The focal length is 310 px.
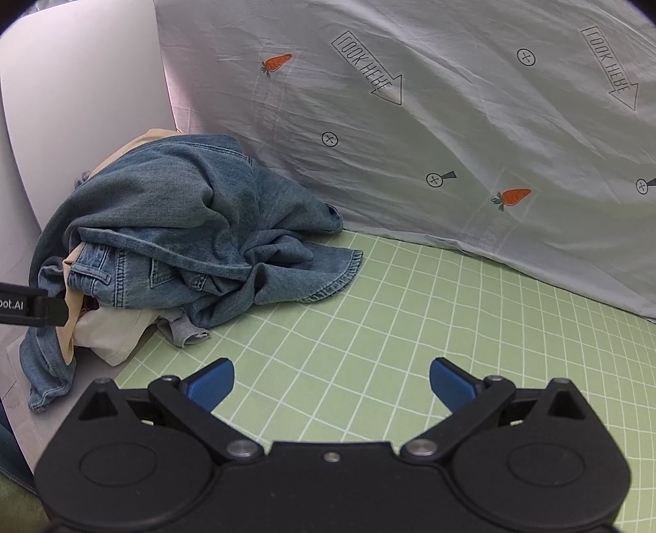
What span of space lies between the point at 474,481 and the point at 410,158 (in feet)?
1.625

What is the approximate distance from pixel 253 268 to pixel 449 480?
0.367 metres

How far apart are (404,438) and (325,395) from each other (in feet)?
0.318

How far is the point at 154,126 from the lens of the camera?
0.533 meters

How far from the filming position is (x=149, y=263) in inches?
11.59

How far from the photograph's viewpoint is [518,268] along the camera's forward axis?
47.9 cm

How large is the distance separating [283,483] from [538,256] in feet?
1.921

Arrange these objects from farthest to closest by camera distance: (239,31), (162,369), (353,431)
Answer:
(239,31), (162,369), (353,431)

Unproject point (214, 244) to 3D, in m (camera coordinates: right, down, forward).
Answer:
(-0.153, -0.048, 0.365)

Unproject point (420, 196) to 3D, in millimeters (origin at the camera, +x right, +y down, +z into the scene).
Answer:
(151, -151, 503)

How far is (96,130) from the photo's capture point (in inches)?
16.52

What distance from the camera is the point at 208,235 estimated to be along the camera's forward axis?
1.193 ft

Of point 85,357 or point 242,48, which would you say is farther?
point 242,48

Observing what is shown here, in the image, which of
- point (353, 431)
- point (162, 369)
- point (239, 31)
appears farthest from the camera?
point (239, 31)

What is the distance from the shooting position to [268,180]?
1.494ft

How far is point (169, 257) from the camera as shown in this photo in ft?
1.029

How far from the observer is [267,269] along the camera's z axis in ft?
1.272

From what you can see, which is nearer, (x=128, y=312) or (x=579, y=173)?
(x=128, y=312)

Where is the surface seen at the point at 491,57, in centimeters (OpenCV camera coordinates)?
(23.1, -33.2, 31.1)

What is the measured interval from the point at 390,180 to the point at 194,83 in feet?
1.627

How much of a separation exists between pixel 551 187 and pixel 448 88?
0.765 ft

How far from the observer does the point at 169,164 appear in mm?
305

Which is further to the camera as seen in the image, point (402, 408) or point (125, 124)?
point (125, 124)
